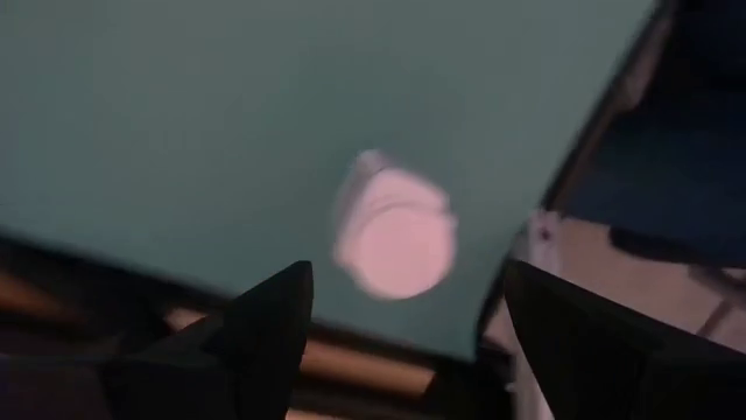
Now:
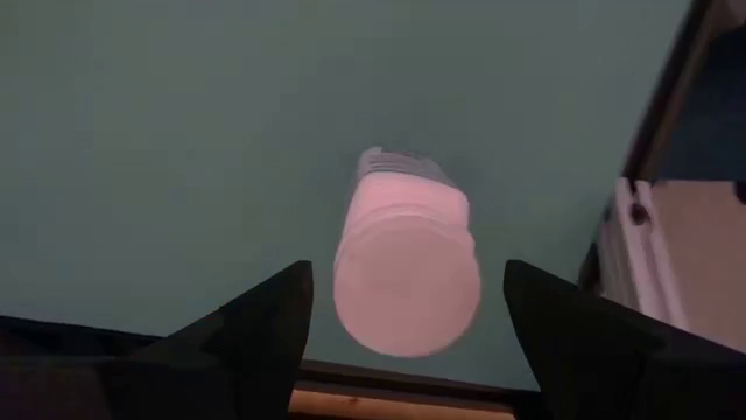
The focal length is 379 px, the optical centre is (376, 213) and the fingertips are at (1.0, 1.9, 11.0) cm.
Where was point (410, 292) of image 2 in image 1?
[405, 251]
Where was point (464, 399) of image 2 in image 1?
[403, 355]
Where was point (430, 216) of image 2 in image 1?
[417, 203]
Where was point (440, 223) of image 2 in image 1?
[424, 208]
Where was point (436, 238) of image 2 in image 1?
[421, 219]
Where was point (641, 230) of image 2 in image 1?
[544, 246]
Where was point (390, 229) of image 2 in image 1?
[397, 207]
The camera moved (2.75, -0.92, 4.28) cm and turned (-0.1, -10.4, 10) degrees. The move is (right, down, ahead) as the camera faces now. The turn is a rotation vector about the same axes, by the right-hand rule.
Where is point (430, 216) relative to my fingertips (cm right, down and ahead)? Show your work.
Same point in image 1: (417, 203)
Lens distortion: small
With the camera's turn undone = (417, 203) rotated by (0.1, 10.4, -10) degrees = (486, 189)
Shift in x = 486 - 430 = 56 px
Pixels from centre = 486 - 376 = 110 px
Depth = (focal length * move right - pixels from centre * move ahead) / shift = (379 * 2.75 - 110 * 4.28) / 56 = (1042.25 - 470.8) / 56 = 571.45 / 56 = 10.2 cm
Right of the camera = (x - centre x) * depth / focal length = (430 - 376) * 10.2 / 379 = 1.5 cm
Down from the camera = (y - centre y) * depth / focal length = (216 - 213) * 10.2 / 379 = 0.1 cm
From the fingertips = (right, down, depth) - fingertips = (1.5, 0.1, 10.2) - (1.0, 1.9, 11.0) = (0.5, -1.8, -0.8) cm
Between the fingers? no
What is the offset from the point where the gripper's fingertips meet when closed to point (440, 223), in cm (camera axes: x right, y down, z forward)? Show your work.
Same point in image 1: (424, 208)
Lens distortion: small
With the camera's turn undone = (424, 208) rotated by (0.1, 10.4, -10) degrees = (494, 192)
Shift in x = 494 - 440 = 54 px
Pixels from centre = 494 - 376 = 118 px
Depth = (focal length * move right - pixels from centre * move ahead) / shift = (379 * 2.75 - 118 * 4.28) / 54 = (1042.25 - 505.04) / 54 = 537.21 / 54 = 9.9 cm
Right of the camera = (x - centre x) * depth / focal length = (440 - 376) * 9.9 / 379 = 1.7 cm
Down from the camera = (y - centre y) * depth / focal length = (223 - 213) * 9.9 / 379 = 0.3 cm
From the fingertips = (right, down, depth) - fingertips = (1.7, 0.3, 9.9) - (1.0, 1.9, 11.0) = (0.7, -1.6, -1.1) cm
Between the fingers? no
